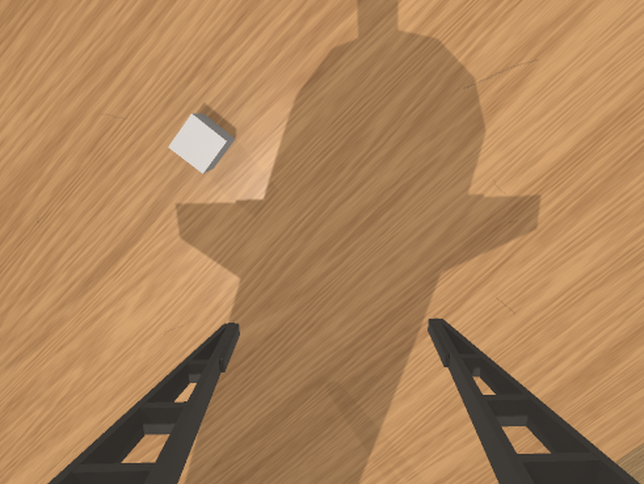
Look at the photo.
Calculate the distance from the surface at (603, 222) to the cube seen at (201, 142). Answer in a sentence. It comes to 19.0 cm.
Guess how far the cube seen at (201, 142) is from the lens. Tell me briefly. Roughly 17.3 cm.
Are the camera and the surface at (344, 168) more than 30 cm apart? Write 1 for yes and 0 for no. 0
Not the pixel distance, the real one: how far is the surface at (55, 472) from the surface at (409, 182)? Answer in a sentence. I get 25.6 cm.
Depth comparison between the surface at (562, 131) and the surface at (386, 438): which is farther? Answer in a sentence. The surface at (386, 438) is farther.
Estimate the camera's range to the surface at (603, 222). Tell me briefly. Estimated at 19.8 cm.
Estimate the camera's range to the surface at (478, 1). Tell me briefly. Estimated at 17.2 cm.
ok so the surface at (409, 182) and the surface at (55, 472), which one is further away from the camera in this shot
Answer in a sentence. It's the surface at (55, 472).
